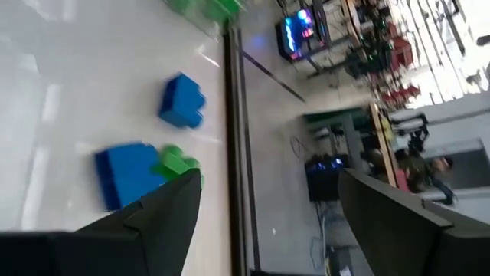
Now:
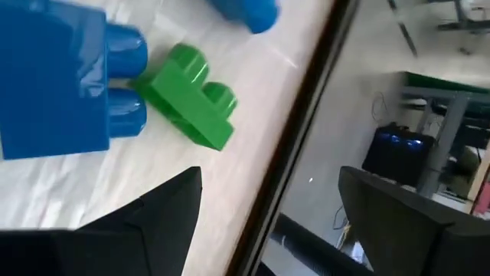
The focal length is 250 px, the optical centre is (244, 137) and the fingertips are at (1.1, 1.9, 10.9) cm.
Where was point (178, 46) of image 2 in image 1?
[166, 146]
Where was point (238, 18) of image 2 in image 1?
[184, 125]
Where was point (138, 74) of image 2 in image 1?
[158, 162]
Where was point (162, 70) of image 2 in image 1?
[166, 158]
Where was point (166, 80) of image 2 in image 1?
[170, 161]
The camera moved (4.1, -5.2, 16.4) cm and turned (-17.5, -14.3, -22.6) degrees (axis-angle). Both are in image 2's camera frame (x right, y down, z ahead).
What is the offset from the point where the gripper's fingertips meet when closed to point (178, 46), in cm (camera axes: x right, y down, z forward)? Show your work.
In image 1: (166, 146)
Lens distortion: small
Without the rotation = (166, 146) rotated by (17.5, 14.3, 22.6) degrees = (245, 52)
Disparity in x = 245 − 178 = 67 px
Pixels from centre = 245 − 244 = 1 px
Depth = (focal length × move right − pixels from centre × move ahead) / disparity = (250 × 4.1 − 1 × 16.4) / 67 = (1025 − 16.4) / 67 = 1008.6 / 67 = 15.1 cm
Right of the camera = (x − centre x) × depth / focal length = (178 − 244) × 15.1 / 250 = -4.0 cm
Down from the camera = (y − centre y) × depth / focal length = (46 − 137) × 15.1 / 250 = -5.5 cm
Offset = (right, down, depth) − fingertips = (-4.0, -5.5, 15.1) − (1.1, 1.9, 10.9) = (-5.1, -7.4, 4.2) cm
Between the fingers? no
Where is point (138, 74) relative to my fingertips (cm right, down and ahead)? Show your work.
In image 1: (158, 162)
Lens distortion: small
Without the rotation = (158, 162) rotated by (17.5, 14.3, 22.6) degrees = (233, 65)
Disparity in x = 233 − 138 = 95 px
Pixels from centre = 233 − 244 = -11 px
Depth = (focal length × move right − pixels from centre × move ahead) / disparity = (250 × 4.1 − (-11) × 16.4) / 95 = (1025 − (-180.4)) / 95 = 1205.4 / 95 = 12.7 cm
Right of the camera = (x − centre x) × depth / focal length = (138 − 244) × 12.7 / 250 = -5.4 cm
Down from the camera = (y − centre y) × depth / focal length = (74 − 137) × 12.7 / 250 = -3.2 cm
Offset = (right, down, depth) − fingertips = (-5.4, -3.2, 12.7) − (1.1, 1.9, 10.9) = (-6.5, -5.1, 1.8) cm
Between the fingers? no
